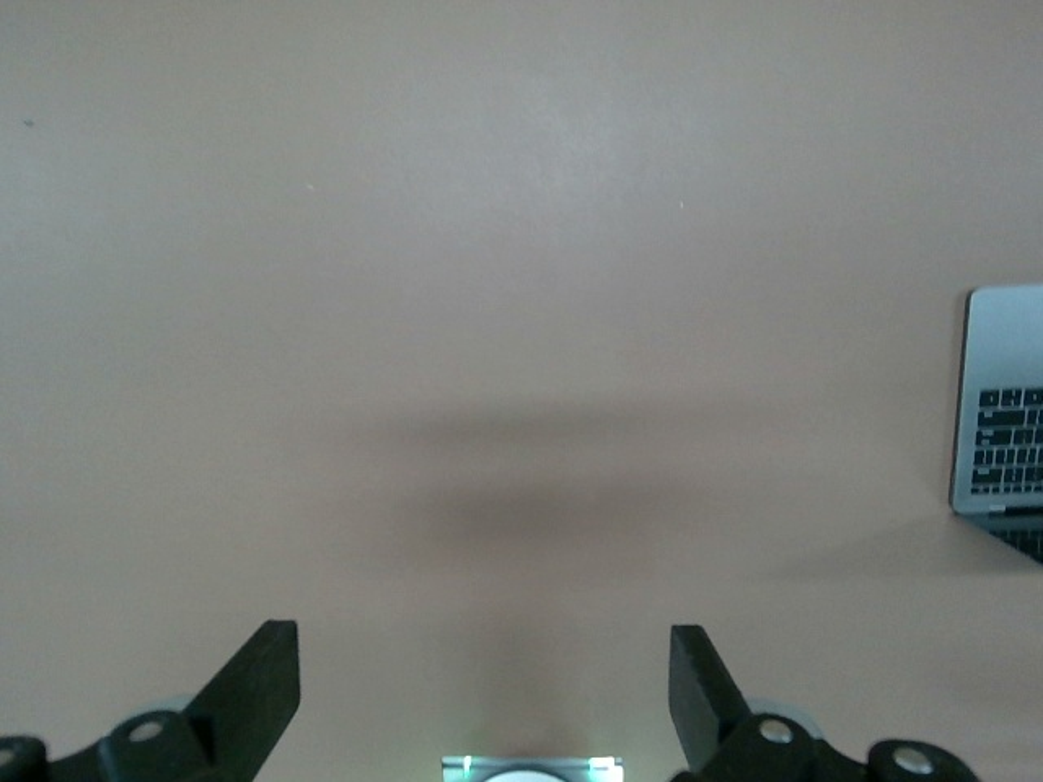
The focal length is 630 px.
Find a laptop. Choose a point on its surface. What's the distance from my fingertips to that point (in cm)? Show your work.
Where the fingertips would meet: at (486, 636), depth ≈ 16.4 cm
Laptop: at (998, 455), depth ≈ 57.7 cm
Forward = object depth − fingertip depth = 57.7 − 16.4 = 41.3 cm
Right of the fingertips ≈ 44.5 cm
Down from the fingertips ≈ -0.9 cm
Total distance = √(forward² + right² + down²) = √(41.3² + 44.5² + (-0.9)²) = 60.7 cm
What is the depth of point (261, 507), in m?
0.627
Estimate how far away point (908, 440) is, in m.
0.581
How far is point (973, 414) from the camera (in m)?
0.570
